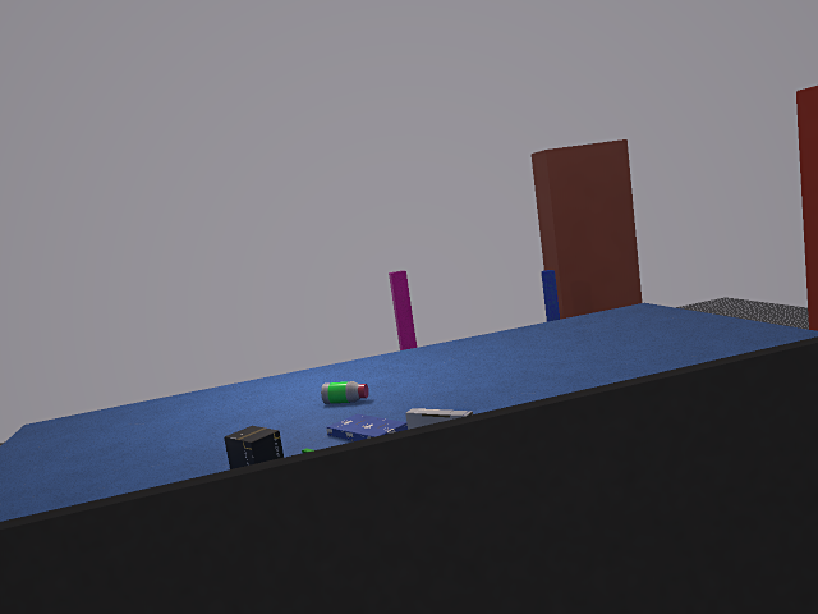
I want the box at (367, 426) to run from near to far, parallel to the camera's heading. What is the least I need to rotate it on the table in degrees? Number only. 45
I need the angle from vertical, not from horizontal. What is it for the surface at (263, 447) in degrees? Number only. 0
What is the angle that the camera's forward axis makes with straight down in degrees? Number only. 82
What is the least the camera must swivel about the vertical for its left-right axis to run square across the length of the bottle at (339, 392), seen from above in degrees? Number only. 74
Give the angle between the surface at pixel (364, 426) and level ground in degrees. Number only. 0
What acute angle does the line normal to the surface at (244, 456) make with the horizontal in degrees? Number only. 0
